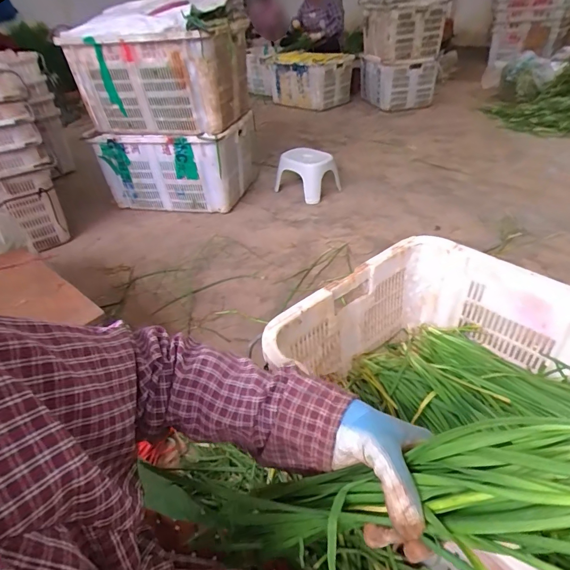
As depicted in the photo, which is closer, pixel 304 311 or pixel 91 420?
pixel 91 420

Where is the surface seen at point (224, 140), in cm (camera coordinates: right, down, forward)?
(-23.9, -57.4, 152.5)

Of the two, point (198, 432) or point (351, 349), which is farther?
point (351, 349)

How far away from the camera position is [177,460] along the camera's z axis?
0.801 m

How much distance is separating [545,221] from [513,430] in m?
1.621

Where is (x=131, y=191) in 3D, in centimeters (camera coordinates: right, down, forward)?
(-67.4, -41.0, 169.1)

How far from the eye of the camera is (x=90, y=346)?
0.301 metres

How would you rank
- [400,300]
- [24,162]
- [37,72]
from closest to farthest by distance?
[400,300] → [24,162] → [37,72]

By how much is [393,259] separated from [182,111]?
104.0 centimetres

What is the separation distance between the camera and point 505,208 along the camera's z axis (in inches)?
63.74

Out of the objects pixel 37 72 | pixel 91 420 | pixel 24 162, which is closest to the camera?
pixel 91 420

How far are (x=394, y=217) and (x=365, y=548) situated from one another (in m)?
1.380

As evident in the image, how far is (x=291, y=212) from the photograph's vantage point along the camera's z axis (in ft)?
5.742

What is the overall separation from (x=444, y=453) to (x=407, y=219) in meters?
1.496

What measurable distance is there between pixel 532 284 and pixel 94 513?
73.7cm

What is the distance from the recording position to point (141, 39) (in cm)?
118.8

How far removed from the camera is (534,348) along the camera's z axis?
2.361ft

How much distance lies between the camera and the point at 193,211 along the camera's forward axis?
1.714 meters

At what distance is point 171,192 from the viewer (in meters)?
1.645

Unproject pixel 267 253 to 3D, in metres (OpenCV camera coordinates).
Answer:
(-0.068, -0.121, 1.476)

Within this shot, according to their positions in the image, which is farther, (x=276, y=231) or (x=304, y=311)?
(x=276, y=231)

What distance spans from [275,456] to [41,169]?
4.699 ft

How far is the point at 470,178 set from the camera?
186.8 cm
